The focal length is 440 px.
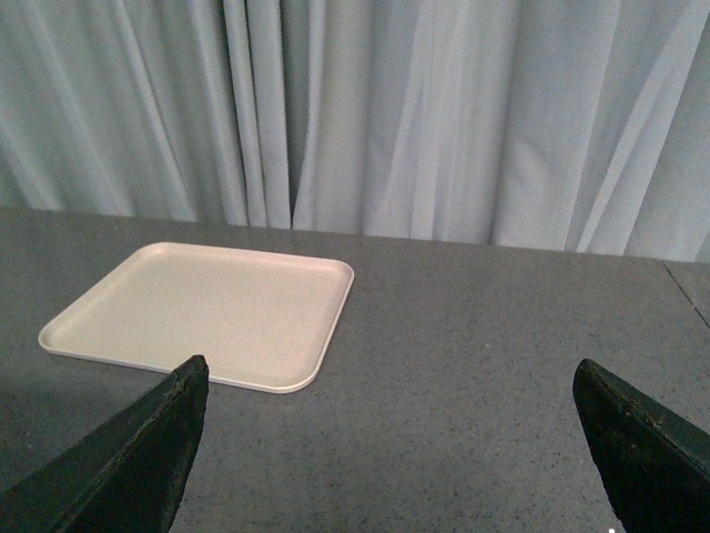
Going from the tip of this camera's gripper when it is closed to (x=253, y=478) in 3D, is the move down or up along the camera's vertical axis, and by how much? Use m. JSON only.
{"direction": "down", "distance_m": 0.135}

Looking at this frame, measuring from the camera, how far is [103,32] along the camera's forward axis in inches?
23.00

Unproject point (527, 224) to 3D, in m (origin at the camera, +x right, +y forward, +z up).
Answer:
(0.234, 0.600, 0.064)

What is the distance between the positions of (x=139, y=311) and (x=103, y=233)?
25.2 centimetres

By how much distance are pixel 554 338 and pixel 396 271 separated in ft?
0.683

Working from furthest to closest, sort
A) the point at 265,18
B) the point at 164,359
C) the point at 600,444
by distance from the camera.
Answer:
the point at 265,18, the point at 164,359, the point at 600,444

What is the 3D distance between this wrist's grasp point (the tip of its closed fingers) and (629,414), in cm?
4.7

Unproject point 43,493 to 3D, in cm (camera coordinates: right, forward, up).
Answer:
(-4.3, 6.1, -3.1)

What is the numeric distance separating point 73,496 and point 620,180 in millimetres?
611

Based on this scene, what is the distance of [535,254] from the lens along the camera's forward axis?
24.30 inches

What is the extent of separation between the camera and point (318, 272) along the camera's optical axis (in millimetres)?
581

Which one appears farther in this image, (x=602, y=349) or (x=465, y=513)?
(x=602, y=349)

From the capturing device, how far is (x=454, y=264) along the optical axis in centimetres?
59.8

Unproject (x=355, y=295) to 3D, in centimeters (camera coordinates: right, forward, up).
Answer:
(0.0, 53.7, -2.9)

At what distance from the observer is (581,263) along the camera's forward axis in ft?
1.951

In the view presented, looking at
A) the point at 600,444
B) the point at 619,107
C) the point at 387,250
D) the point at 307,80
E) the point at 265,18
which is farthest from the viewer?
the point at 387,250

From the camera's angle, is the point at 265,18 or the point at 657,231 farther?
the point at 657,231

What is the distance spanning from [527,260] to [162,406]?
591 mm

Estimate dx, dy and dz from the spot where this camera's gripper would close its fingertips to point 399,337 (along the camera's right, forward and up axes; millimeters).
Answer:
(39, 371, -47)

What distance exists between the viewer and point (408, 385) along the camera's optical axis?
41.1 centimetres

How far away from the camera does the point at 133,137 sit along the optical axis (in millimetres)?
669

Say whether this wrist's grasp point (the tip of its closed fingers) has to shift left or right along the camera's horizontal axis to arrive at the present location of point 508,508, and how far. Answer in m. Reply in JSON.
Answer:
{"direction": "right", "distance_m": 0.102}

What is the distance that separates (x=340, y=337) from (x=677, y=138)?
1.464 feet

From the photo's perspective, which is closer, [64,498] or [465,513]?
[64,498]

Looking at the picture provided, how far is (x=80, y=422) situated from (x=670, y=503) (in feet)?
1.427

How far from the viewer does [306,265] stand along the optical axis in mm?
589

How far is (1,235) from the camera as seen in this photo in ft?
2.259
